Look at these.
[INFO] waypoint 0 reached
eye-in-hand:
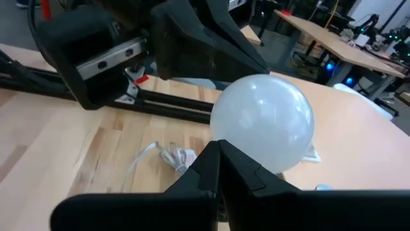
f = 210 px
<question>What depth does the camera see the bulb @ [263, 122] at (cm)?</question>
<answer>12.2</answer>
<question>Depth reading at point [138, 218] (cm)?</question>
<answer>3.4</answer>
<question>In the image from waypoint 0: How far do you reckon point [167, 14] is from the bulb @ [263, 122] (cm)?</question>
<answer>9.0</answer>
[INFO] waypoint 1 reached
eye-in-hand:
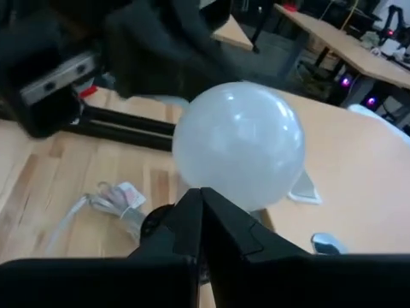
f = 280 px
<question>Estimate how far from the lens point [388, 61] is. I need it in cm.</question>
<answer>283.0</answer>
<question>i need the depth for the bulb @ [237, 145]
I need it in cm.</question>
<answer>13.0</answer>
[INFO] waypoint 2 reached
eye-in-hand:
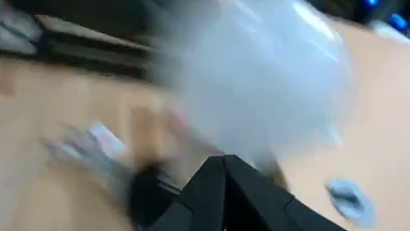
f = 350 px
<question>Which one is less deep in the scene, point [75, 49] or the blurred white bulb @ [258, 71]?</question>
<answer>blurred white bulb @ [258, 71]</answer>
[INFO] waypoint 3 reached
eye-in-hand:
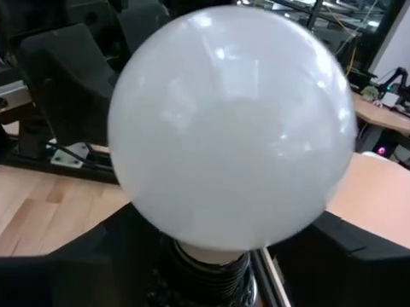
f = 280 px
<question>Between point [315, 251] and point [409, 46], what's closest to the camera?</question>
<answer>point [315, 251]</answer>
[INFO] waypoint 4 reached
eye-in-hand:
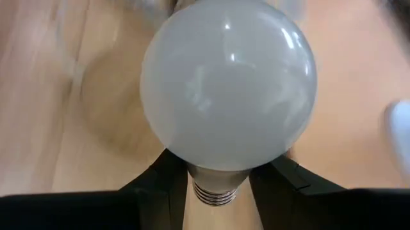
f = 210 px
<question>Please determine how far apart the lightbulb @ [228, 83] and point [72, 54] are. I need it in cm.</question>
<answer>27.5</answer>
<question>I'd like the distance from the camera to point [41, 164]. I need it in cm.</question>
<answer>20.6</answer>
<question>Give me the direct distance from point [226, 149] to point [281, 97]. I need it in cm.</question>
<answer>2.4</answer>
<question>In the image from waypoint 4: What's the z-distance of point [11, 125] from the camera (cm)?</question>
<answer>20.9</answer>
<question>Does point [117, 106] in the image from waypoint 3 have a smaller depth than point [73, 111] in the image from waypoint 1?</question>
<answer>Yep</answer>
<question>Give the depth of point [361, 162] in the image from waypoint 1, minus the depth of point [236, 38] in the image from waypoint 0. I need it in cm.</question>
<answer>69.8</answer>
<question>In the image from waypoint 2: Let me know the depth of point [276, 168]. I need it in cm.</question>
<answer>51.3</answer>
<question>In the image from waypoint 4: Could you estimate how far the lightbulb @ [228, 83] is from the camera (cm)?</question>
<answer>6.4</answer>
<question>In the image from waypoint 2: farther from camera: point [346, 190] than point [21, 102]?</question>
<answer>Yep</answer>
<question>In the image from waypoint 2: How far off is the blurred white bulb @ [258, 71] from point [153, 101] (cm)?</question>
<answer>40.3</answer>
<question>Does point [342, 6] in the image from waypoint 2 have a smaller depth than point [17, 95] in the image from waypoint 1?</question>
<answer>Nope</answer>
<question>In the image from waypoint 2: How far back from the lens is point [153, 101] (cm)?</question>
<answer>52.0</answer>
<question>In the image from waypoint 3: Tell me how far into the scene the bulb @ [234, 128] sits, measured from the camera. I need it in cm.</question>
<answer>6.0</answer>
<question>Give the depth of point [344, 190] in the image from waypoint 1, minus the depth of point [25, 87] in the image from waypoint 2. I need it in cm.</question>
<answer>23.6</answer>
